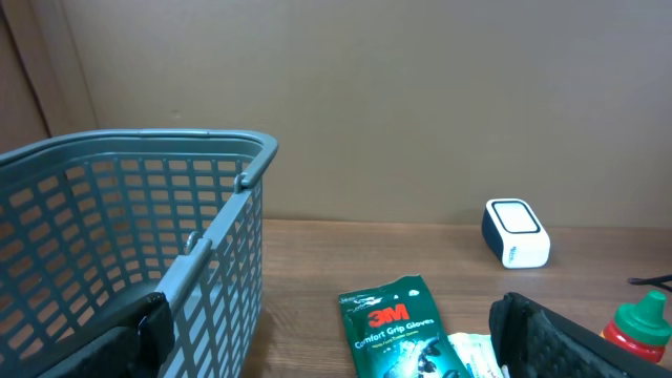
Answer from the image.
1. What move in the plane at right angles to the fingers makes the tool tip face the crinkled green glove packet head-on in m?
0.080 m to the right, then 0.302 m down
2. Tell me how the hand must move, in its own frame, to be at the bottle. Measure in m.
0.284 m to the right, then 0.186 m down, then 0.157 m forward
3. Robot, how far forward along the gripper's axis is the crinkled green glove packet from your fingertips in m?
Around 0.244 m
